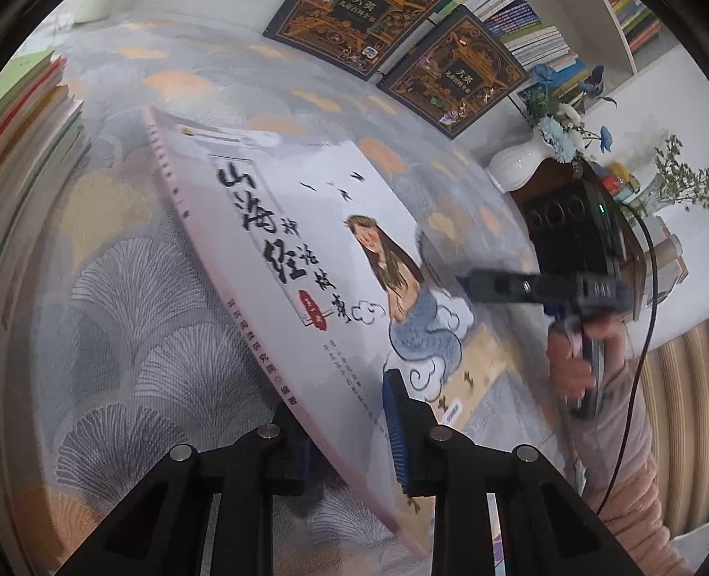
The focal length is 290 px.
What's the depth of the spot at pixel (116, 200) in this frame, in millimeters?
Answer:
92 millimeters.
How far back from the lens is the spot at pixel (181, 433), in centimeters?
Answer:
Roughly 7.5 centimeters.
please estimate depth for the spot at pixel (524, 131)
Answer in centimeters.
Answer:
I'd say 54.1 centimeters.
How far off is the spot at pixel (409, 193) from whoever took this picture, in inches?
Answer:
Close to 9.7 inches.
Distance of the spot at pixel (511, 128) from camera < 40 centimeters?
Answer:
no
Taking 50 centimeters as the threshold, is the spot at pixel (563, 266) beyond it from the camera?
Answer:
no
